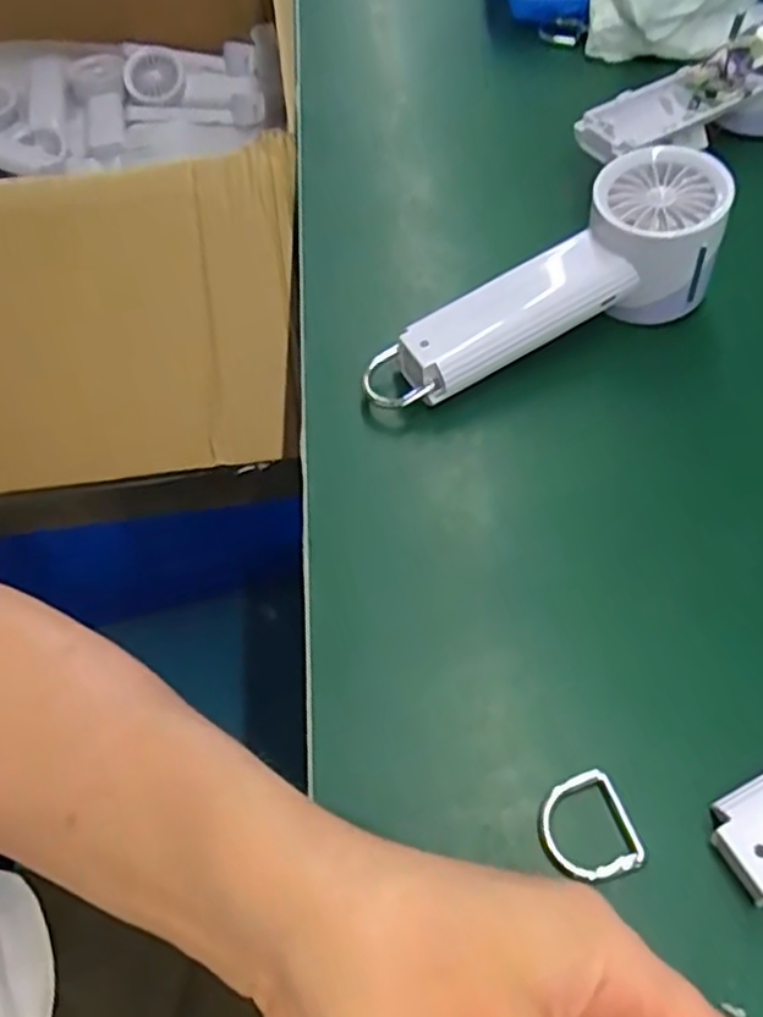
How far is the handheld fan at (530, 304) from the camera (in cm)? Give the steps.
Opposite edges: (390, 410), (705, 152)
Real size ≈ 20.2 cm
Apparent size = sqrt((705 - 390)^2 + (410 - 152)^2) = 407 px
Focal length ≈ 780 px
Depth = focal length * real size / apparent size = 780 * 20.2 / 407 = 38.7 cm
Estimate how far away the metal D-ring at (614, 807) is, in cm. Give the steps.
Opposite edges: (561, 783), (609, 880)
Real size ≈ 3.8 cm
Apparent size = sqrt((609 - 561)^2 + (880 - 783)^2) = 108 px
Depth = focal length * real size / apparent size = 780 * 3.8 / 108 = 27.4 cm
